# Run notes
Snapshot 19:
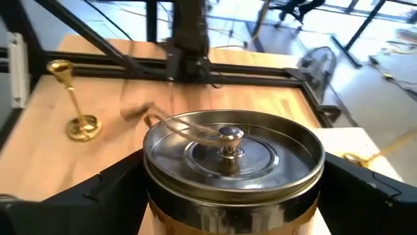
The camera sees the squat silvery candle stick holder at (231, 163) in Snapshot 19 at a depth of 8.6 cm.
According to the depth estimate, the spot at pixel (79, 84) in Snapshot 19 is 51.3 cm from the camera.
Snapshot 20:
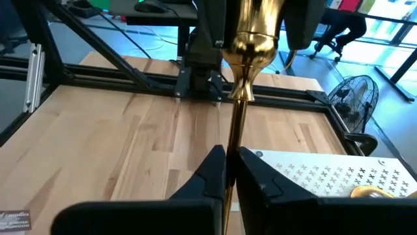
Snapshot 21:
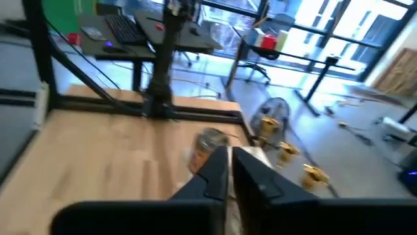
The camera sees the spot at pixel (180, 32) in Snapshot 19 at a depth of 47.9 cm.
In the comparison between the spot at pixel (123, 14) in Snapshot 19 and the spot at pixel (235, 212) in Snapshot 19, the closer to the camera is the spot at pixel (235, 212) in Snapshot 19.
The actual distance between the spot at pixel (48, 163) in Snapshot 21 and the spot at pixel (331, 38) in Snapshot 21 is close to 499.2 cm.
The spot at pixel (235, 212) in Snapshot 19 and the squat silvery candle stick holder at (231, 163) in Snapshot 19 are 2.3 cm apart.
